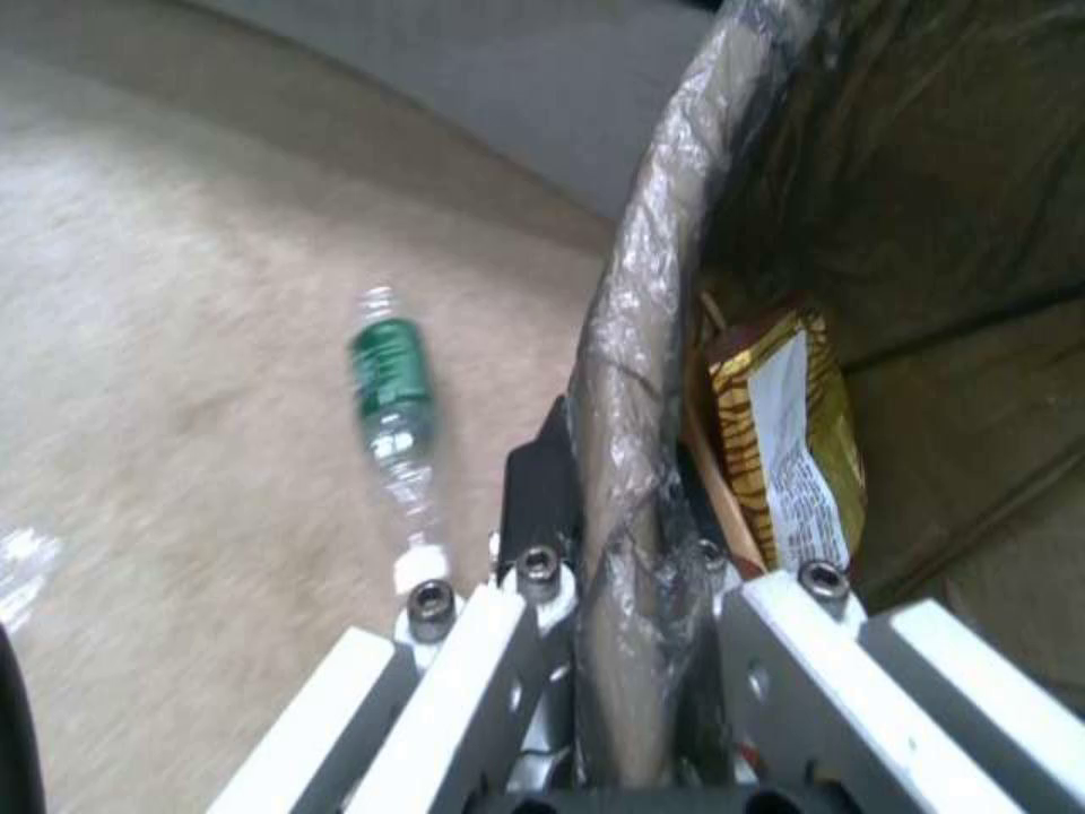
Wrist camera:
Looking through the camera, the green label at pixel x=385, y=352 is about 16.8 inches away.
The green label at pixel x=385, y=352 measures 2.1 inches across.
